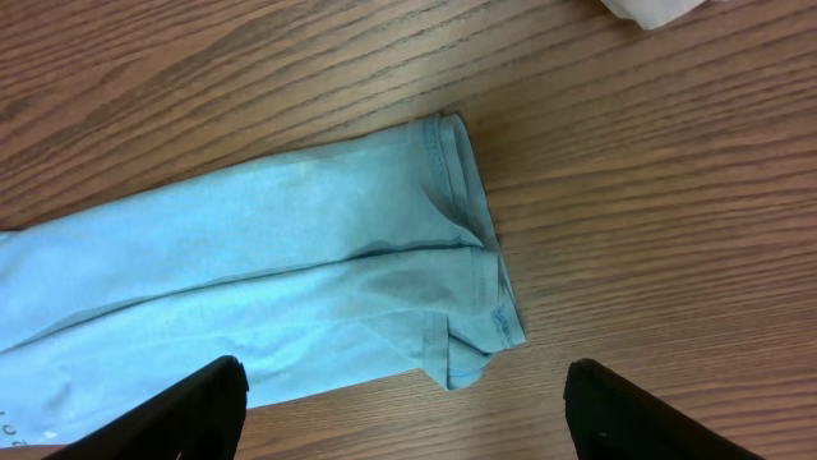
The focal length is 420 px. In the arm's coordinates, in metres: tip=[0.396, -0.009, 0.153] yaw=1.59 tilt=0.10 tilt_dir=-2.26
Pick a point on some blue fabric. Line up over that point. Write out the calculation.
Blue fabric: at (308, 262)
Spot straight below the gripper: (427, 192)
Gap right in the picture ≈ -0.076 m
Gap up in the picture ≈ -0.050 m
Picture right, in the arm's axes = (cos(yaw), sin(yaw)) = (cos(1.59), sin(1.59)) = (-0.019, 1.000)
Picture up, in the arm's axes = (-sin(yaw), cos(yaw)) = (-1.000, -0.019)
Move = gap right * picture right + gap up * picture up = -0.076 * (-0.019, 1.000) + (-0.050) * (-1.000, -0.019) = (0.051, -0.075) m
Target = tip + move = (0.396, -0.009) + (0.051, -0.075) = (0.447, -0.084) m
Distance to move = sqrt(0.051^2 + (-0.075)^2) = 0.091 m
Lined up before the move (within 0.02 m)? 0.091 >= 0.02, so no
